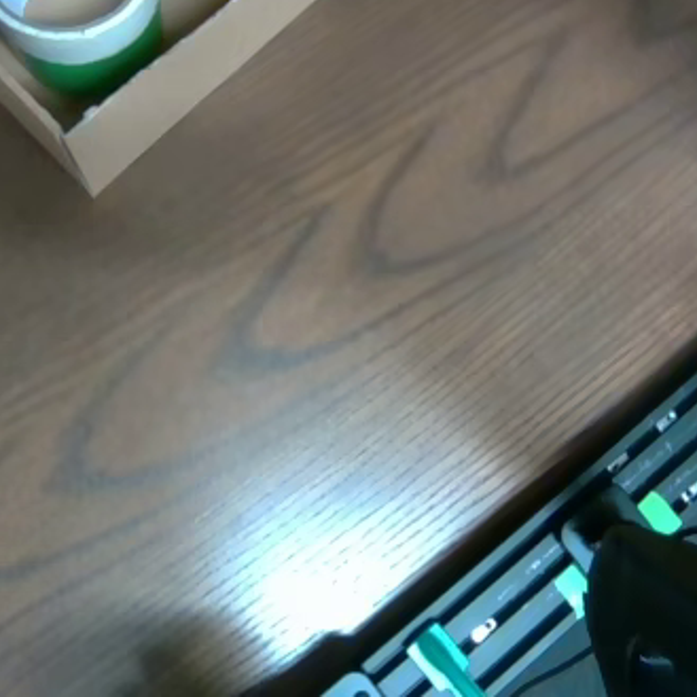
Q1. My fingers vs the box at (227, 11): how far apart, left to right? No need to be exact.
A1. 18 mm left, roughly.

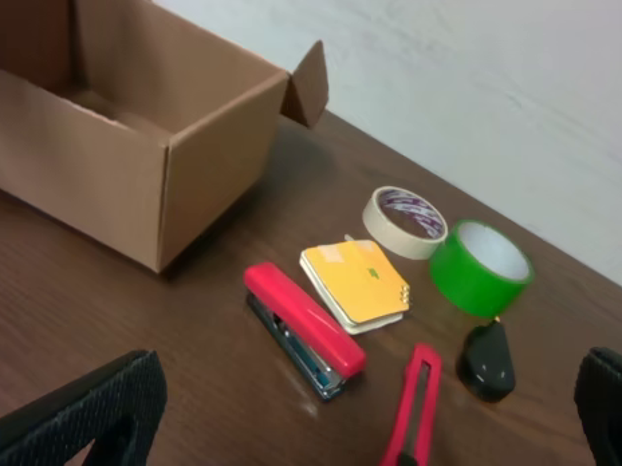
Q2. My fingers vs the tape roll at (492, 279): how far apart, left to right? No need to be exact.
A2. 109 mm right, roughly.

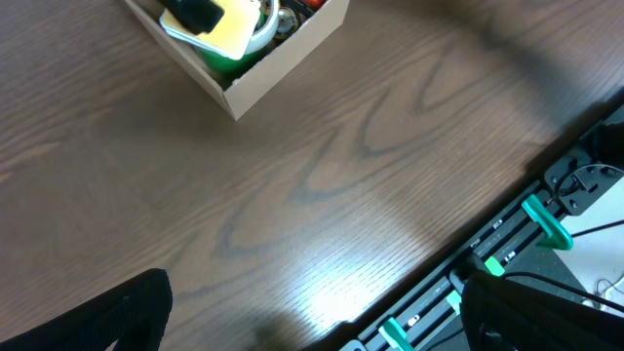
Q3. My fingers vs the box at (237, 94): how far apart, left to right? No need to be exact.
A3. 79 mm left, roughly.

